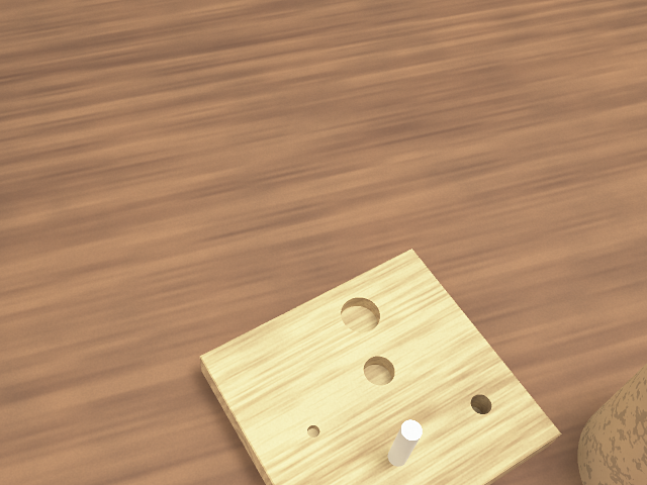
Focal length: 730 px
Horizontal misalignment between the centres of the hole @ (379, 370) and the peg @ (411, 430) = 1.3 inches
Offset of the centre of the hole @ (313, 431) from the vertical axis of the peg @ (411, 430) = 1.2 inches
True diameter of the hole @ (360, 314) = 0.6 inches
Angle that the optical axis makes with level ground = 56 deg
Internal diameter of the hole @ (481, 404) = 0.3 inches
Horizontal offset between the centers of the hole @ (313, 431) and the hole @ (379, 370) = 1.4 inches
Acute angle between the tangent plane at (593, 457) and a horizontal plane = 89 deg
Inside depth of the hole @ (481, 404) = 0.5 inches
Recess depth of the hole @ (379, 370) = 0.3 inches
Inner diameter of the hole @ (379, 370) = 0.5 inches
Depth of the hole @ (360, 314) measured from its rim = 0.3 inches
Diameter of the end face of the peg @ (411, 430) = 0.3 inches
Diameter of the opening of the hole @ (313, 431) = 0.2 inches
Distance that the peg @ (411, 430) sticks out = 1.1 inches
